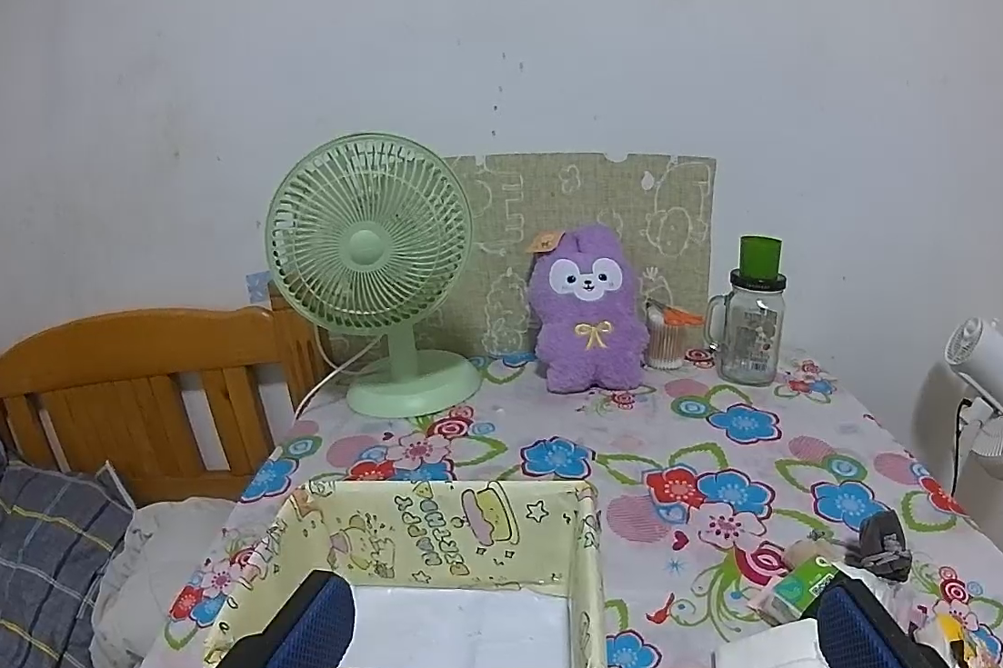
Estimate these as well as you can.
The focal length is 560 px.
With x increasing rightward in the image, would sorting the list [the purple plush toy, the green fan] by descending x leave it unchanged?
Yes
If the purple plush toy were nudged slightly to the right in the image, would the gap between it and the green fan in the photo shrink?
No
